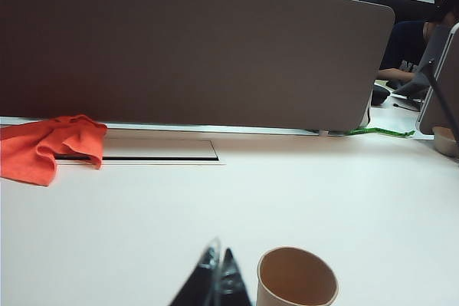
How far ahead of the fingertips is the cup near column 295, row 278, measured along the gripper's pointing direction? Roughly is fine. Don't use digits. seventeen centimetres
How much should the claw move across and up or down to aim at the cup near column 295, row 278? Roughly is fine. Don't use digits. right: five centimetres; down: twenty-four centimetres
